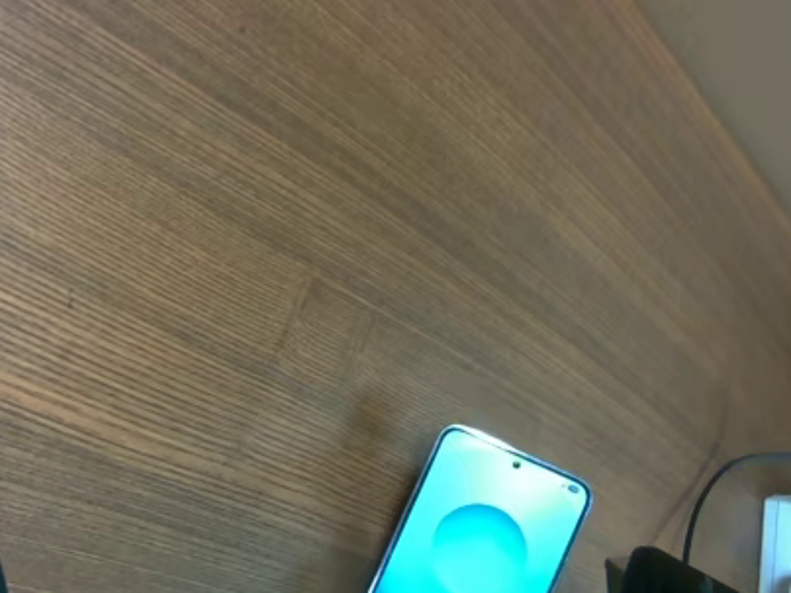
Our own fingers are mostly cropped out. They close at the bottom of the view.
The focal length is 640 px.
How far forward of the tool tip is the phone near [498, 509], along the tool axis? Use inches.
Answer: 6 in.
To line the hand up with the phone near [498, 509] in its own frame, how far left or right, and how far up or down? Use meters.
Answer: 0.08 m to the right, 0.11 m down.
